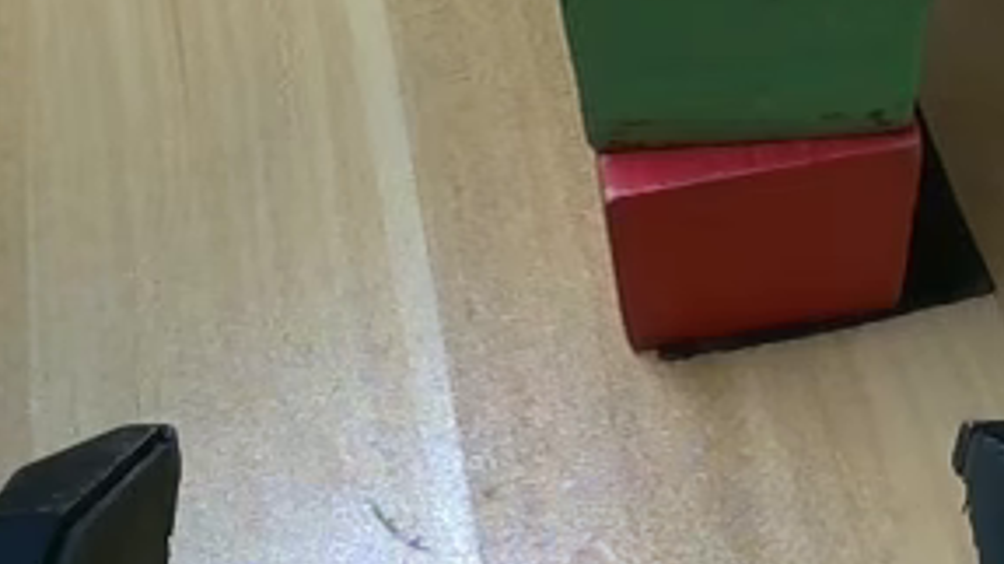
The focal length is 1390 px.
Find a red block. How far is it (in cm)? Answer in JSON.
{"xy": [767, 236], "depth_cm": 18.1}
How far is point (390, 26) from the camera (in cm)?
25.0
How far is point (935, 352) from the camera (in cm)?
19.8
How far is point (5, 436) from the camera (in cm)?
22.6
